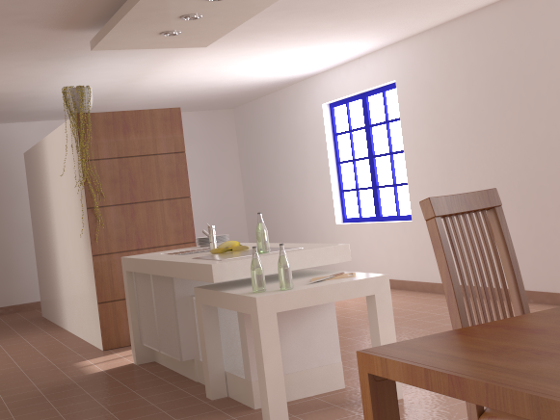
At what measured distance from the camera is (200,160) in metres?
12.6

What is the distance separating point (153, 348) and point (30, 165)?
15.9ft

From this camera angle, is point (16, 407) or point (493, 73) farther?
point (493, 73)

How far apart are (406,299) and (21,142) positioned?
20.1 feet

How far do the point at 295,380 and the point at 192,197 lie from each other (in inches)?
317

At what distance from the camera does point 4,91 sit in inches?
351

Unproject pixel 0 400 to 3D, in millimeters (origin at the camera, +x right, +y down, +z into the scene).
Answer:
(-1817, 1240, 5791)

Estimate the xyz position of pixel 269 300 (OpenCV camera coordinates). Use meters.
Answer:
(-0.05, 0.43, 4.15)

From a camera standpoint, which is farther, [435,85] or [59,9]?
[435,85]

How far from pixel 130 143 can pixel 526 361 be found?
20.2 feet

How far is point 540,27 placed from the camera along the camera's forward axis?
254 inches

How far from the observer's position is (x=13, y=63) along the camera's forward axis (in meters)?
7.40

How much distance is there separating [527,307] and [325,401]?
229 cm

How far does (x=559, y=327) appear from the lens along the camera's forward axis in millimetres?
1924

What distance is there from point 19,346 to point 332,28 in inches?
164

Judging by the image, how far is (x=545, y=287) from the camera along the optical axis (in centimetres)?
677

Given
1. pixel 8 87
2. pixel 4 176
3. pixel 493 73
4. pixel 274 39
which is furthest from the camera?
pixel 4 176

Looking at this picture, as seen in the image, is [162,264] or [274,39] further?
[274,39]

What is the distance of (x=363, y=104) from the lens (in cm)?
935

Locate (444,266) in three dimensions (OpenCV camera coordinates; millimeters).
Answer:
(441, 151, 2264)

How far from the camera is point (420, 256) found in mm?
8450

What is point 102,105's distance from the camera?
10.8 meters

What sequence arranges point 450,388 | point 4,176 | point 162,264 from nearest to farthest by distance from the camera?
point 450,388 → point 162,264 → point 4,176
